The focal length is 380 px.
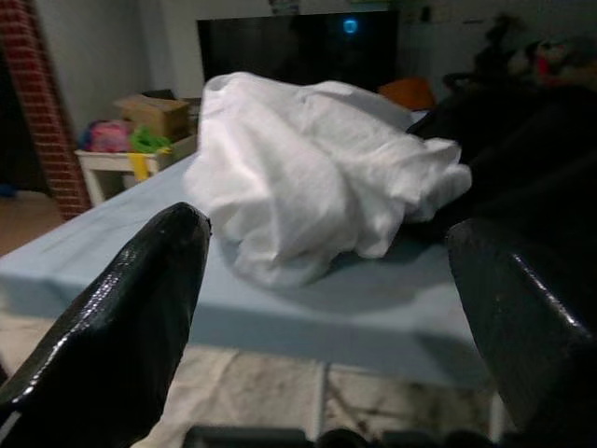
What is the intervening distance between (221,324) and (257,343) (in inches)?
1.00

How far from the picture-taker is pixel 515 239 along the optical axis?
7.8cm

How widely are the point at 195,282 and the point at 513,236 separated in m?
0.072

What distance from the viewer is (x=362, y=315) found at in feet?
0.722

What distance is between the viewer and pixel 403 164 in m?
0.235

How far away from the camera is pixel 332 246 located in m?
0.237

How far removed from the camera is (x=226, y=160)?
0.271 m

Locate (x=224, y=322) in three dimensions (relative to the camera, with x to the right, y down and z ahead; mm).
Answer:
(-46, 62, 230)

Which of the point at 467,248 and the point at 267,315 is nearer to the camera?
the point at 467,248

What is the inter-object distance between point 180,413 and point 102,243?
843 mm

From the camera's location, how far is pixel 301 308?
225 millimetres

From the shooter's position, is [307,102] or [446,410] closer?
[307,102]

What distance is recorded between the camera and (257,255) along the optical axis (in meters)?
0.237

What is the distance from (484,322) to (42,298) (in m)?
0.284

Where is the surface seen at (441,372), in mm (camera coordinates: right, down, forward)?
(78, 84, 206)

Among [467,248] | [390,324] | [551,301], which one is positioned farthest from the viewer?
[390,324]

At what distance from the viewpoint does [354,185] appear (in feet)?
0.766

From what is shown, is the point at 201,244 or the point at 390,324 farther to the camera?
the point at 390,324

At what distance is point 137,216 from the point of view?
0.349 meters

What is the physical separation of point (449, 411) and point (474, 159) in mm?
892

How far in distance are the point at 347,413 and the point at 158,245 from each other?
1.009 metres

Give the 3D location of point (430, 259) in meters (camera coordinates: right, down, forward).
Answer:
(0.094, 0.027, 0.269)

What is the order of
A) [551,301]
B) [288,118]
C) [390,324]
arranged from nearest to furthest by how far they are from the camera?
[551,301]
[390,324]
[288,118]
